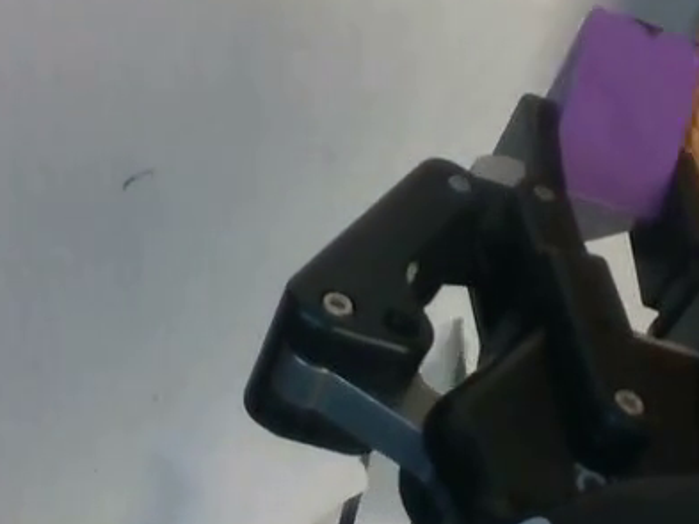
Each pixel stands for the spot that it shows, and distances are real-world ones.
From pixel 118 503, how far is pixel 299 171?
23.5cm

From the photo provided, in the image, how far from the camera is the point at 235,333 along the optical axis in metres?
0.51

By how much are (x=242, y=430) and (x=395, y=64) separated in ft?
0.71

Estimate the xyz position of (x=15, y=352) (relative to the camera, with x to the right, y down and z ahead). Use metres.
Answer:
(-0.153, 0.042, 0.513)

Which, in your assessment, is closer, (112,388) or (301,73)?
(301,73)

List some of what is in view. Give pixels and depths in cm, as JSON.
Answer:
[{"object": "block", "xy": [628, 114], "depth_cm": 21.1}]

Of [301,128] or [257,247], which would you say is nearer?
[301,128]

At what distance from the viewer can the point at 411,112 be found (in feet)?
1.41

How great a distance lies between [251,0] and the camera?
1.324 ft

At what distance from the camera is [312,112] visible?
432 mm

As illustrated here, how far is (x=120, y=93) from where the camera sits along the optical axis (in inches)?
16.86

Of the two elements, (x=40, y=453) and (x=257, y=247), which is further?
(x=40, y=453)

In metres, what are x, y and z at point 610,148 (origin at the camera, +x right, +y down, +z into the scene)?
(0.051, -0.022, 0.209)

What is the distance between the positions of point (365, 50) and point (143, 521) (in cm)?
30.3

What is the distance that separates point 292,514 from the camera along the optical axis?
577 mm

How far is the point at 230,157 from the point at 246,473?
19.2cm

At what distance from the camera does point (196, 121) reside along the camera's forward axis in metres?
0.43

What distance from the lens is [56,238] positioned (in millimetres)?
472
